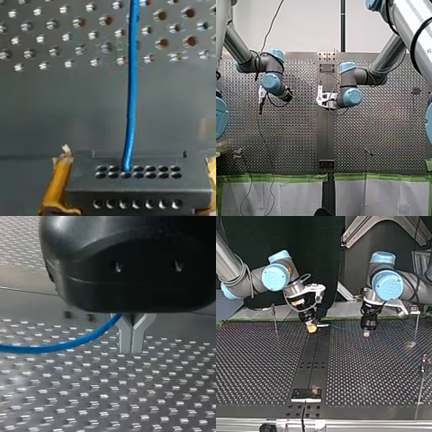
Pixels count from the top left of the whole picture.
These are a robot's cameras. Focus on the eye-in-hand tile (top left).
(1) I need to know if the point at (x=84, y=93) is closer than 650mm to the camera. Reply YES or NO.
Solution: YES.
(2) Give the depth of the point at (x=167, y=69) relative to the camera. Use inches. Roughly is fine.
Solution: 11
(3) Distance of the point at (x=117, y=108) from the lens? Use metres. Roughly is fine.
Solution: 0.30
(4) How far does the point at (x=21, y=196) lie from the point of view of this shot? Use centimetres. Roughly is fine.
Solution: 32
